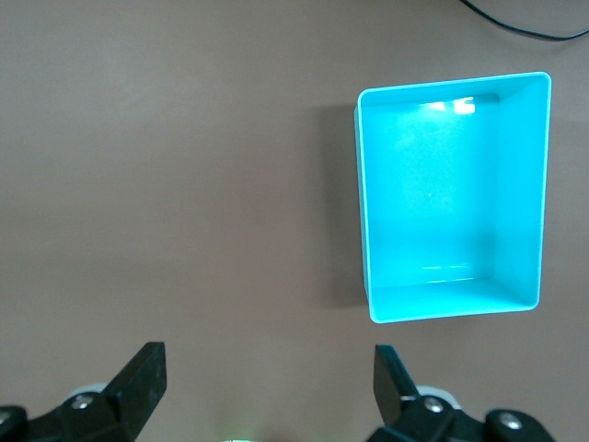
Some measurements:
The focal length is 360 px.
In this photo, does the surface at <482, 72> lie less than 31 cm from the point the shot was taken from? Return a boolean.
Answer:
false
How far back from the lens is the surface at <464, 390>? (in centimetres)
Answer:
64.5 cm
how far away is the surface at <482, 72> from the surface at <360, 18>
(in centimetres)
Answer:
20.1 cm
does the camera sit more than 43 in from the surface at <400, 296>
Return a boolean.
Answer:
false
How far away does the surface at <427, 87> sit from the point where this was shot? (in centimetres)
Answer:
45.7 cm
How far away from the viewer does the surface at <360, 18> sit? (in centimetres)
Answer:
51.7 cm
